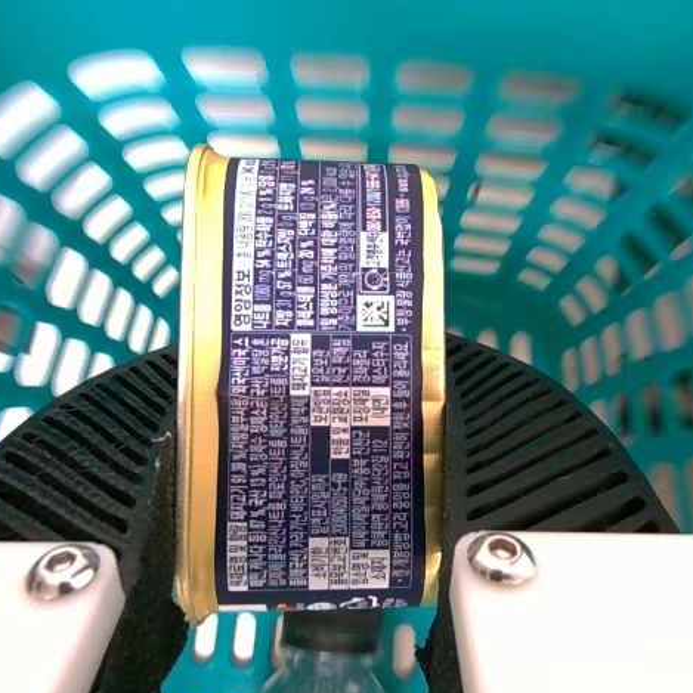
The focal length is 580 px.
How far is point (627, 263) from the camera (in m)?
0.240
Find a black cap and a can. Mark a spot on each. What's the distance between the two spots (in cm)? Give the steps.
Black cap: pixel (319, 631), depth ~ 22.4 cm
Can: pixel (312, 380), depth ~ 10.5 cm
Offset across the image ~ 10.6 cm
Depth offset = 22.4 - 10.5 = 11.9 cm
Distance = sqrt(offset across the image**2 + depth offset**2) = sqrt(10.6**2 + 11.9**2) = 15.9 cm
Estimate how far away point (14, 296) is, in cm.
18.1
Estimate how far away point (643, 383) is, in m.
0.240
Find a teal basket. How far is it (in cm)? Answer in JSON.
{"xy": [628, 155], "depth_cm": 20.4}
